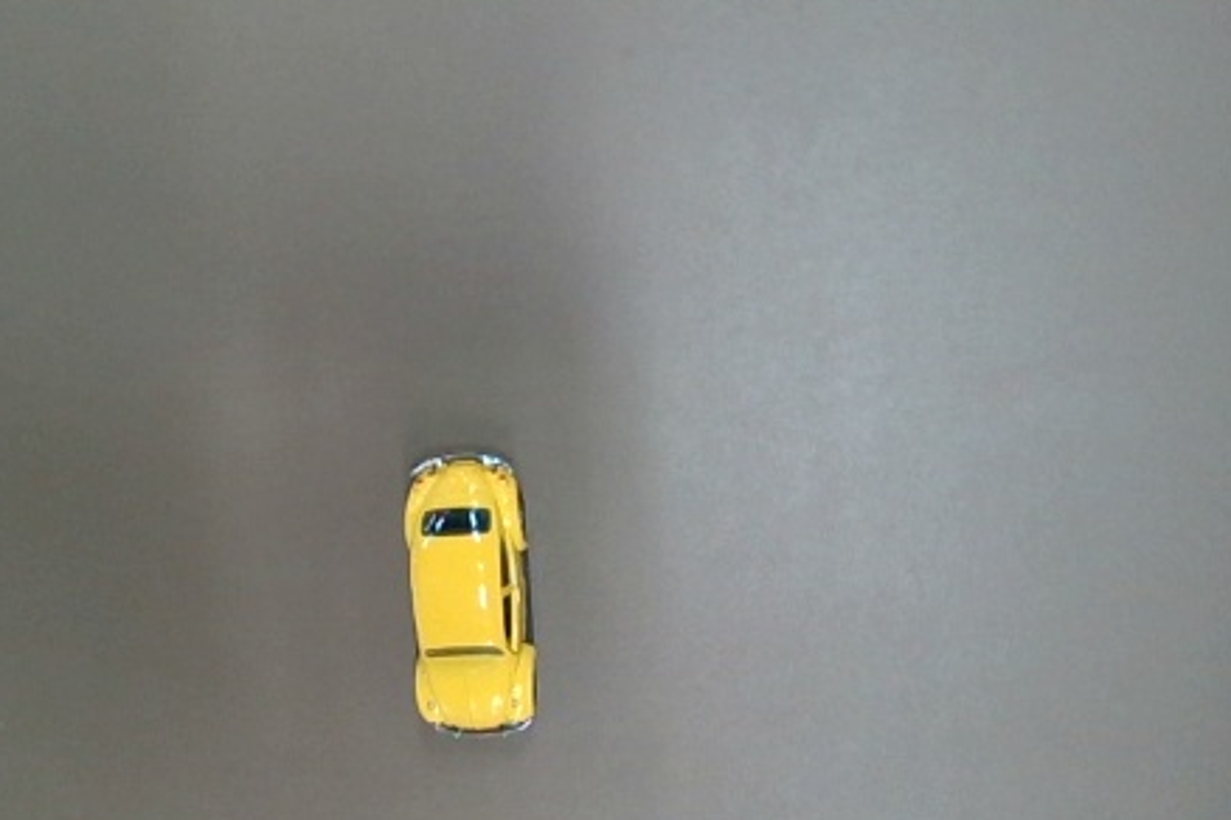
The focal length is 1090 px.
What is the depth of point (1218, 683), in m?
0.415
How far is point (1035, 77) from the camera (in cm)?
39.9
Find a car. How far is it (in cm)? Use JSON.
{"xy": [470, 596], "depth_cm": 40.8}
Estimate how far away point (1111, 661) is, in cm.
41.9
